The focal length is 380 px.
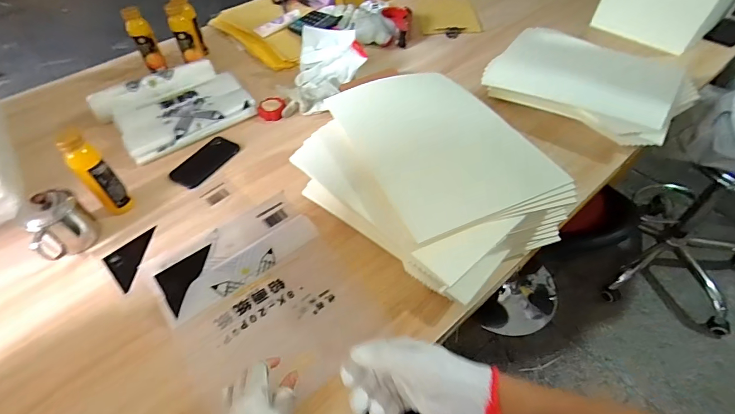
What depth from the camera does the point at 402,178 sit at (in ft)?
2.558

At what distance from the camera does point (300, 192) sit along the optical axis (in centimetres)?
74.7

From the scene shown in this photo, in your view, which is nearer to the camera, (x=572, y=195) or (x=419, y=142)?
(x=572, y=195)

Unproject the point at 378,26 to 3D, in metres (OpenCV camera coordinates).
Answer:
(0.030, -0.495, 1.052)

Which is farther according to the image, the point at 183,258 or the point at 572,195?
the point at 183,258

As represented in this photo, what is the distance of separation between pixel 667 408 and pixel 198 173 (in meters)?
1.574

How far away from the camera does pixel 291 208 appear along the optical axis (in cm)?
73.0

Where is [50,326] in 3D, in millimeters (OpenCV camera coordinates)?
(-488, 183, 590)

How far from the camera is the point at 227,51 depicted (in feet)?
3.602

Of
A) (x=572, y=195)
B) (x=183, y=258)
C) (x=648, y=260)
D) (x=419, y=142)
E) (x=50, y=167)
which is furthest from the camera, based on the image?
(x=648, y=260)

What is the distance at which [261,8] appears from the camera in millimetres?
1145

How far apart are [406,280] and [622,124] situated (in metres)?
0.547

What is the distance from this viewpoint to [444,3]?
116.0 centimetres

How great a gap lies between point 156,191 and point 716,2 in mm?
1223

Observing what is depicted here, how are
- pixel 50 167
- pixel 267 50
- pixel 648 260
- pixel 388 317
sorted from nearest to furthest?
pixel 388 317 → pixel 50 167 → pixel 267 50 → pixel 648 260

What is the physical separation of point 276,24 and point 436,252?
2.847ft

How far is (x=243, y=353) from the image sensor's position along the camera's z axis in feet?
1.830

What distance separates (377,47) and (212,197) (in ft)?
2.033

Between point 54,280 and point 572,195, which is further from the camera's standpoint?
point 54,280

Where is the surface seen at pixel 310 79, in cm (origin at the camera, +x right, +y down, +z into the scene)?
(-13.8, -31.2, 93.7)

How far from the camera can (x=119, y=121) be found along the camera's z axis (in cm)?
84.2

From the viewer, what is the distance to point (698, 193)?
3.840ft

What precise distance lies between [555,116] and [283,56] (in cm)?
69.5
